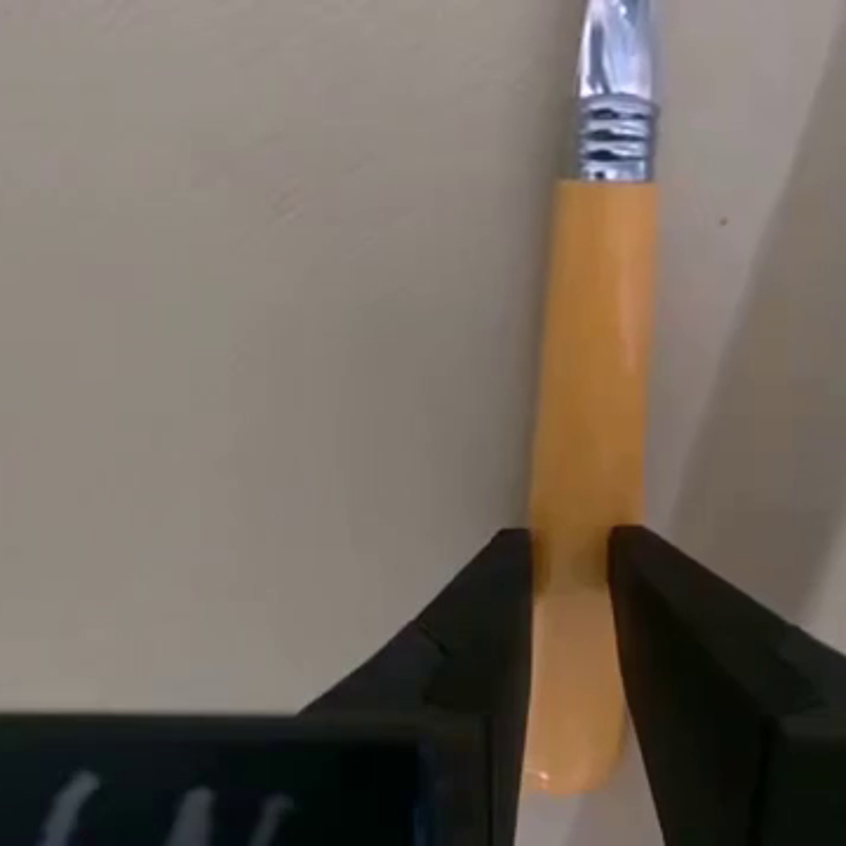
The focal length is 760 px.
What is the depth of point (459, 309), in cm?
10.4
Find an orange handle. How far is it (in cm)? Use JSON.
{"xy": [598, 316], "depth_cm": 10.2}
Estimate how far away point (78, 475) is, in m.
0.10
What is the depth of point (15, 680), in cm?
11.4
